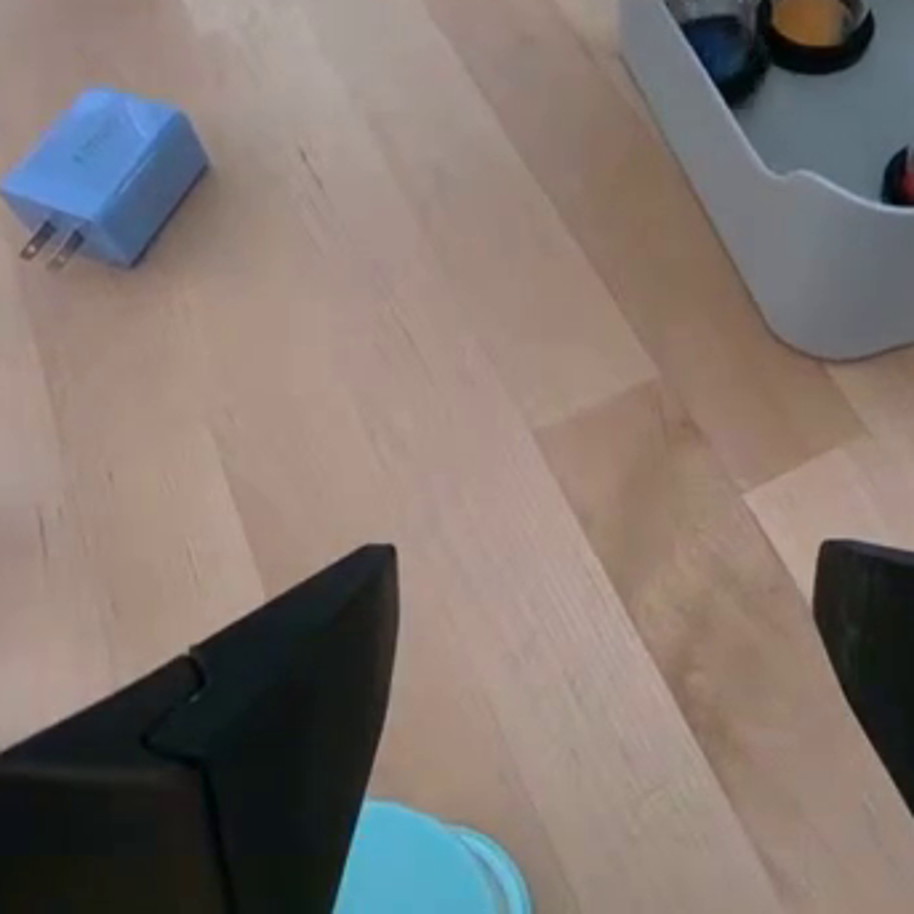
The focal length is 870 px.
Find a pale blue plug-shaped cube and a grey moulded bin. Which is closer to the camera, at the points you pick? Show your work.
Pale blue plug-shaped cube: pixel (99, 185), depth ≈ 29.6 cm
Grey moulded bin: pixel (864, 270), depth ≈ 23.4 cm
Depths: 23.4 < 29.6
Answer: grey moulded bin
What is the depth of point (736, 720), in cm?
23.4
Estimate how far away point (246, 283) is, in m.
0.309
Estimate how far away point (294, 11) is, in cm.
37.5
